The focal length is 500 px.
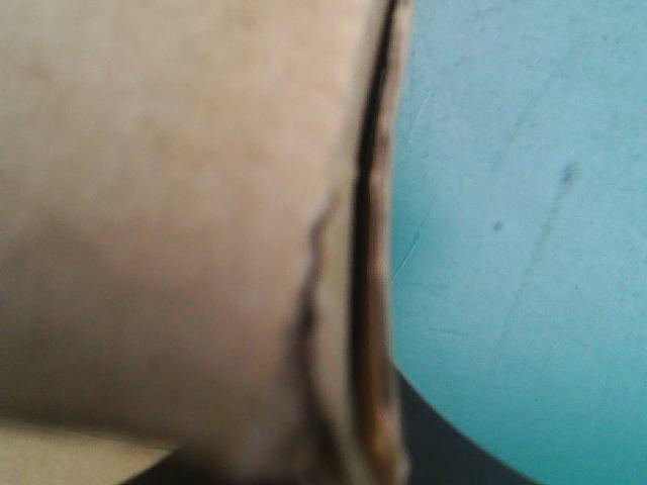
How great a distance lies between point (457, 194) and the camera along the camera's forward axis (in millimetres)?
223

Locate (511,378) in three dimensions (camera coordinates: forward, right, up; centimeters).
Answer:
(23.4, 8.8, -7.4)

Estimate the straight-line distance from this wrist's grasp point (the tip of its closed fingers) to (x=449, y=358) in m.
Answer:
0.131

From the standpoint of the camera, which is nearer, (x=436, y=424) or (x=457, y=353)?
(x=436, y=424)

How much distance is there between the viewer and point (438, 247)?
8.96 inches

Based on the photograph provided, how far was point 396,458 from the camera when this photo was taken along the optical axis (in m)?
0.066

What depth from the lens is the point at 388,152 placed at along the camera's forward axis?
0.222m

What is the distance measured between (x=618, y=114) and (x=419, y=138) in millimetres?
83

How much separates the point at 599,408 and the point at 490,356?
0.182ft

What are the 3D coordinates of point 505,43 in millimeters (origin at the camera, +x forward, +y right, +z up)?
(213, 78, 74)

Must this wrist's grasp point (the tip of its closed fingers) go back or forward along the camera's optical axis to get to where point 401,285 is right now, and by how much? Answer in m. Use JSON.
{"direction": "forward", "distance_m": 0.109}

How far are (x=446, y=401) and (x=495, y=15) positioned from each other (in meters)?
0.175

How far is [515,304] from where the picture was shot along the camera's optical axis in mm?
229

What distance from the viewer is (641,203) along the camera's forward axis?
0.715ft

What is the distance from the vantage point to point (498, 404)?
23.6cm

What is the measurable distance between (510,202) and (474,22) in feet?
0.258

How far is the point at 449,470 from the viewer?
6.2 centimetres

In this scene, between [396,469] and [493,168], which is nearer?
[396,469]

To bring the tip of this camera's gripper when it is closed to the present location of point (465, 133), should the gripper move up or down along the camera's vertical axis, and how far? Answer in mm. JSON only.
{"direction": "up", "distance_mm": 70}

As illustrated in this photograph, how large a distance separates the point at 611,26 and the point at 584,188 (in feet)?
0.221

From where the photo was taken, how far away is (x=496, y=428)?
23.8 cm

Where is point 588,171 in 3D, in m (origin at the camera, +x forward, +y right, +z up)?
(0.218, 0.115, 0.021)

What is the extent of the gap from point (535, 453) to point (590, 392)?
3.9cm

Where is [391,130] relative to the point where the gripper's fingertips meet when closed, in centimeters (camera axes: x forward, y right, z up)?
(9.8, 2.9, 7.1)
